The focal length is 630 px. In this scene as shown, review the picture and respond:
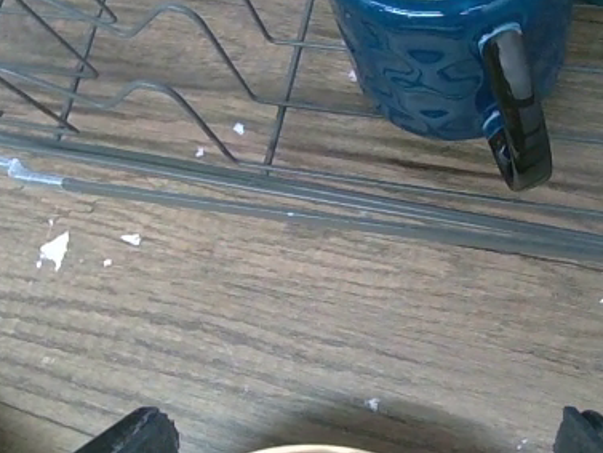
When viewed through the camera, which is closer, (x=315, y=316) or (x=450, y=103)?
(x=450, y=103)

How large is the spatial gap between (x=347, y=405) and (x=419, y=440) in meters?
0.033

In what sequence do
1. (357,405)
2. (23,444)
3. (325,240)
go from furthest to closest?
(23,444), (325,240), (357,405)

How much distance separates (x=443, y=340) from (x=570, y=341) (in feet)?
0.168

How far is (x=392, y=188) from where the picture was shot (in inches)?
11.07

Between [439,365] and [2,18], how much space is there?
0.310 meters

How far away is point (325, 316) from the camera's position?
0.910 feet

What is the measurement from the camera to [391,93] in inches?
8.78

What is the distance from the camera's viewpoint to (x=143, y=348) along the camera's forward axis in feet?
0.983

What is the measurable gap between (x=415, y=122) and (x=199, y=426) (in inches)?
6.45

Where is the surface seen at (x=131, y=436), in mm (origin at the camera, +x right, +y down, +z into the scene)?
(-22, 28, 84)

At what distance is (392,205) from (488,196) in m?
0.042

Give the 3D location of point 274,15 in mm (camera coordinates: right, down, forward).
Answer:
(-13, -107, 318)

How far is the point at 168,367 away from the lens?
0.964 feet

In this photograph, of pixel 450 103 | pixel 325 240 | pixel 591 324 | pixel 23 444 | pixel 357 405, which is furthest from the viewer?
pixel 23 444

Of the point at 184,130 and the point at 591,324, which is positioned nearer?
the point at 591,324

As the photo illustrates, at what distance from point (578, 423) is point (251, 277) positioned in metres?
0.214

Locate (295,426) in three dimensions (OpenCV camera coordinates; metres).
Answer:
(-0.002, 0.086, 0.271)

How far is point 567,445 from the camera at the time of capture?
92 mm

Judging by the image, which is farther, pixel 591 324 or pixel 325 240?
pixel 325 240

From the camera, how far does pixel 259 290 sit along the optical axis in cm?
28.9

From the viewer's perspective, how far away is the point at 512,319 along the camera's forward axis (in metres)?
0.254

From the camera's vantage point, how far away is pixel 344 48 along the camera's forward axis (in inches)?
11.84
